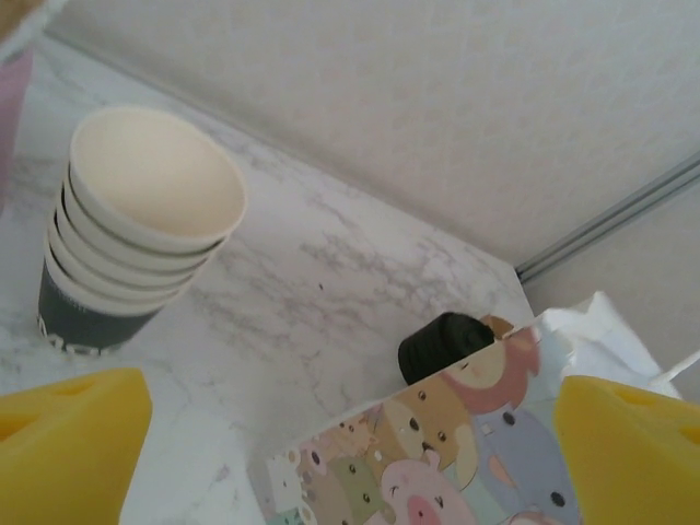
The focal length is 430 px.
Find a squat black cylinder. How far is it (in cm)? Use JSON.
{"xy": [443, 342], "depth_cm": 47.9}
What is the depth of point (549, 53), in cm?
55.9
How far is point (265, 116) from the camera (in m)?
0.599
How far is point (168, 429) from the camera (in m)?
0.320
